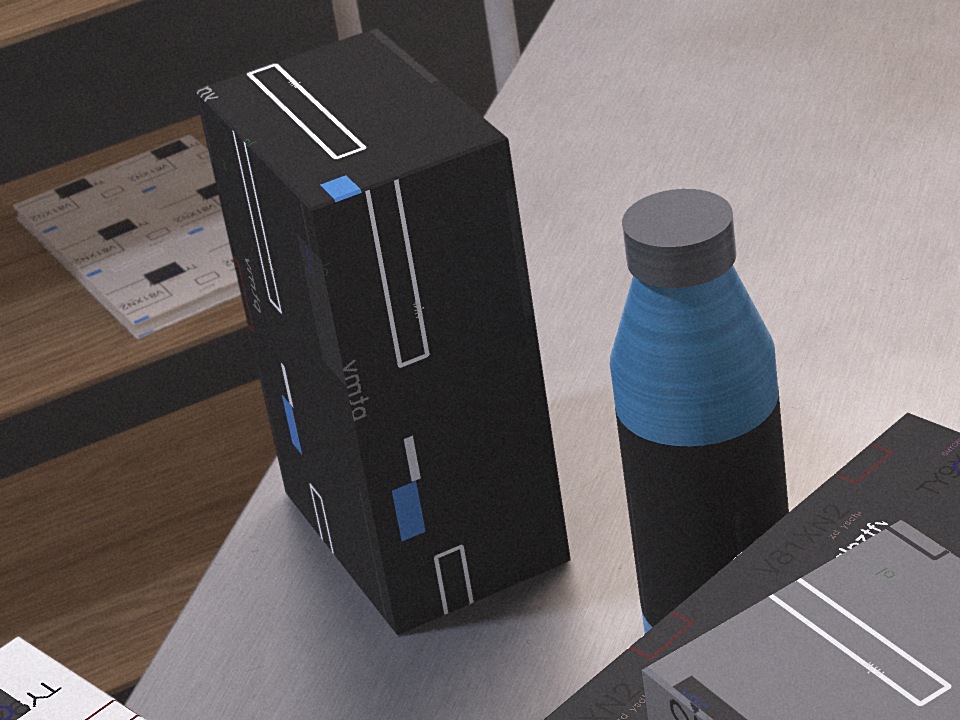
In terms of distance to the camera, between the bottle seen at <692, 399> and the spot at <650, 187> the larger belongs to the spot at <650, 187>.
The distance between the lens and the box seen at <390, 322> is 72 centimetres.
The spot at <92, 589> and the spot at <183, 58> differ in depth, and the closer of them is the spot at <92, 589>.
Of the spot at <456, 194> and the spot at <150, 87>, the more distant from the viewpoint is the spot at <150, 87>.
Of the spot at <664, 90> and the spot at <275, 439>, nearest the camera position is the spot at <275, 439>.
